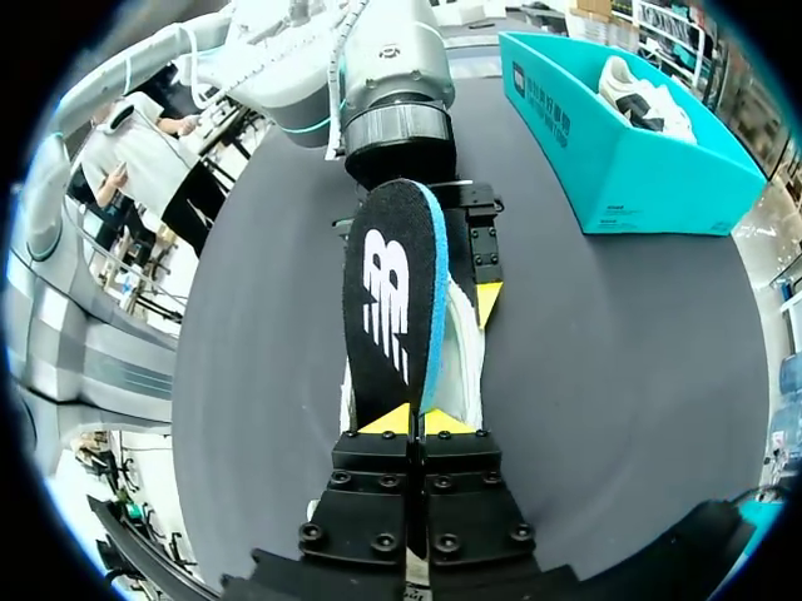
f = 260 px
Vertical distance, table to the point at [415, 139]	15.2 cm.
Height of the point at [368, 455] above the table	14.6 cm.
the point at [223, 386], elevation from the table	0.0 cm.
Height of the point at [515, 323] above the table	0.0 cm.
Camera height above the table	22.5 cm.
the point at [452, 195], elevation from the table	8.6 cm.
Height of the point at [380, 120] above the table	16.2 cm.
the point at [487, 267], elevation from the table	5.1 cm.
